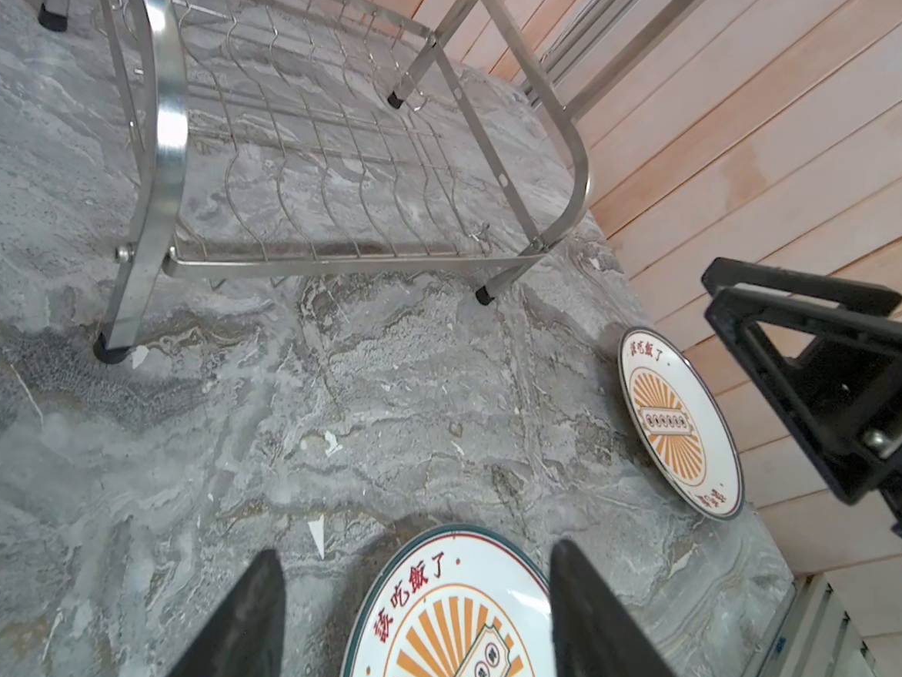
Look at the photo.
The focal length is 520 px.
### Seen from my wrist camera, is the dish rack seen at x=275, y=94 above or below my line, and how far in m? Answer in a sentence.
For the arm to point straight at the dish rack seen at x=275, y=94, its up/down shift in the gripper's own frame is 0.016 m up.

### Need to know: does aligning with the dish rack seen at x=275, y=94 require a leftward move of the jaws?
yep

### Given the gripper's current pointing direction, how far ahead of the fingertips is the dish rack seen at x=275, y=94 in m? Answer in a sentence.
The approach-axis offset between the TCP and the dish rack seen at x=275, y=94 is 0.396 m.

